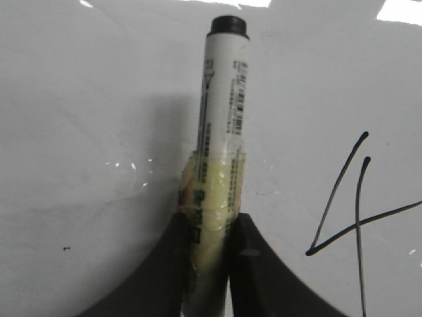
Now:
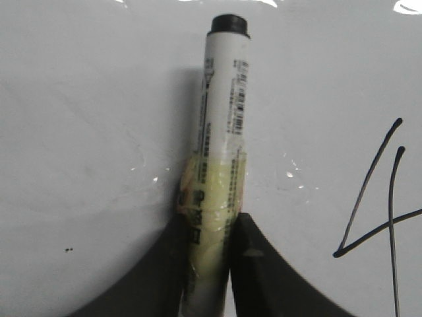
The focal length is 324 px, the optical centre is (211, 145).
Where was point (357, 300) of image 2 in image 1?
[327, 295]
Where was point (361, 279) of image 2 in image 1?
[330, 276]
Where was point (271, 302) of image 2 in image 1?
on the gripper
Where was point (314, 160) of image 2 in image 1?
[289, 168]
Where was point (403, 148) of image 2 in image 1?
[369, 158]
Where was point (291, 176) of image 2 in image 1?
[269, 182]
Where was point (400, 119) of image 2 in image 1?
[366, 133]
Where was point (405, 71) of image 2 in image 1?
[371, 89]
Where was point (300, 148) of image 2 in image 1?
[277, 157]
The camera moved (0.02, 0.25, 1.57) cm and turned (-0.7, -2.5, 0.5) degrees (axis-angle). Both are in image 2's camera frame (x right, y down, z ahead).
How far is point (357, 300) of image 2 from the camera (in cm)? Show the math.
In image 1: (327, 295)
Lens distortion: small
Without the rotation = (327, 295) rotated by (0.7, 2.5, -0.5) degrees = (344, 292)
Parallax in x = 344 - 357 = -13 px
Pixels from centre = 344 - 211 = 133 px
Depth = (focal length * move right - pixels from centre * move ahead) / parallax = (324 * 0.02 - 133 * 1.57) / (-13) = (6.48 - 208.81) / (-13) = -202.33 / (-13) = 15.6 cm
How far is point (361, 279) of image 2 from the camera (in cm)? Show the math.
In image 1: (330, 276)
Lens distortion: small
Without the rotation = (330, 276) rotated by (0.7, 2.5, -0.5) degrees = (347, 273)
Parallax in x = 347 - 361 = -14 px
Pixels from centre = 347 - 211 = 136 px
Depth = (focal length * move right - pixels from centre * move ahead) / parallax = (324 * 0.02 - 136 * 1.57) / (-14) = (6.48 - 213.52) / (-14) = -207.04 / (-14) = 14.8 cm
